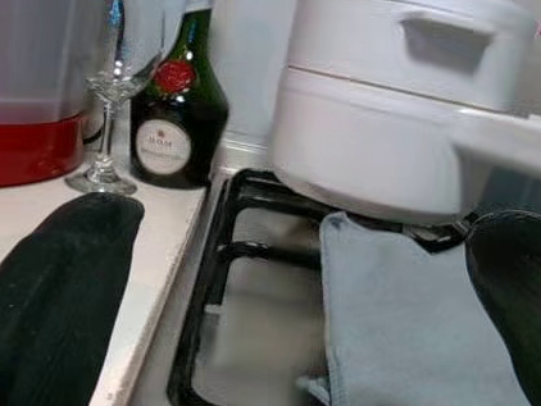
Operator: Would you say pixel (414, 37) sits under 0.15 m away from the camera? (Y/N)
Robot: N
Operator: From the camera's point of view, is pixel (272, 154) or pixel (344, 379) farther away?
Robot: pixel (272, 154)
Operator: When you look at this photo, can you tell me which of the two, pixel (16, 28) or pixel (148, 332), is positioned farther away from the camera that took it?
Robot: pixel (16, 28)
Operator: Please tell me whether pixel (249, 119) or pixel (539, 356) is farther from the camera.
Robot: pixel (249, 119)
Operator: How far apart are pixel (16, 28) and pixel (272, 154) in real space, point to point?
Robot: 0.229 m
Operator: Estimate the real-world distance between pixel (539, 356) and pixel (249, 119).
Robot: 0.564 m
